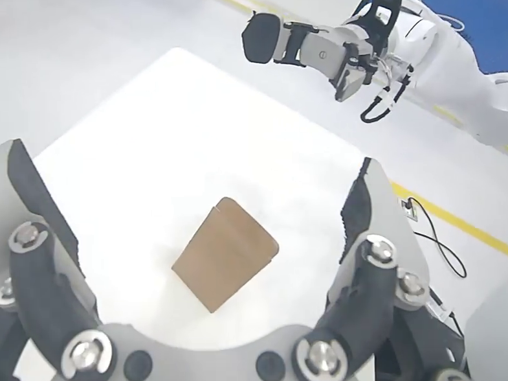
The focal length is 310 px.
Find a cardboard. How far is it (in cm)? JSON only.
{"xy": [230, 245], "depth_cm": 33.5}
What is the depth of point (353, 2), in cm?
273.3
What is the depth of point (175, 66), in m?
0.783
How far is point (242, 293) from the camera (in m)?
0.441
